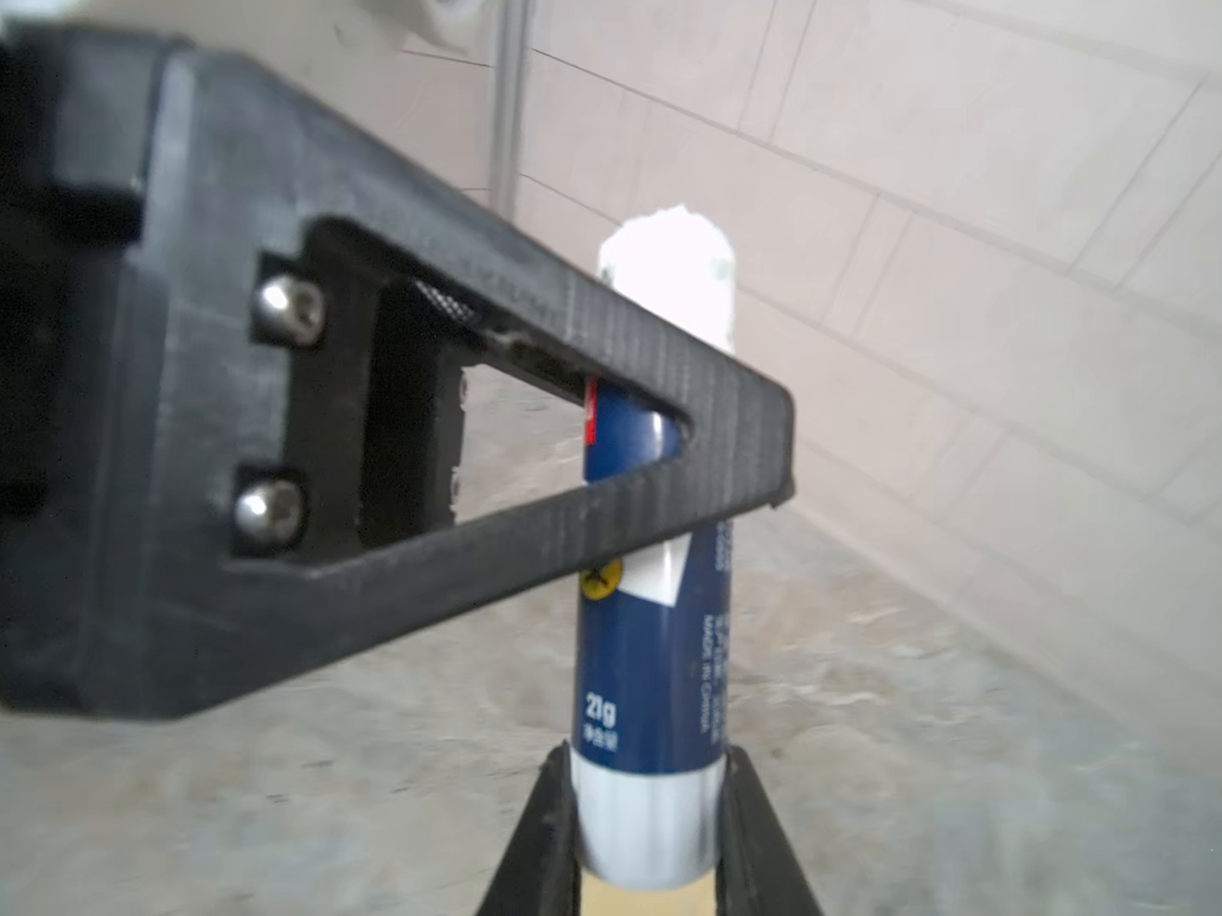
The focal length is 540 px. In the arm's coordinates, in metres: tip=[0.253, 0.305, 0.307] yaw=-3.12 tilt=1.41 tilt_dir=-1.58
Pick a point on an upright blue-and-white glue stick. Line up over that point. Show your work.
Upright blue-and-white glue stick: pixel (651, 662)
Going straight down, the gripper lands at: (643, 782)
Error right in the picture: about -0.005 m
Error up in the picture: about 0.002 m
Picture right, in the arm's axes = (cos(yaw), sin(yaw)) = (cos(-3.12), sin(-3.12)) = (-1.000, -0.022)
Picture up, in the arm's axes = (-sin(yaw), cos(yaw)) = (0.022, -1.000)
Move = error right * picture right + error up * picture up = -0.005 * (-1.000, -0.022) + 0.002 * (0.022, -1.000) = (0.005, -0.002) m
New position = tip + move = (0.253, 0.305) + (0.005, -0.002) = (0.258, 0.303) m
Length of the move = sqrt(0.005^2 + (-0.002)^2) = 0.005 m
Lined up to begin with (within 0.02 m)? 0.005 < 0.02, so yes
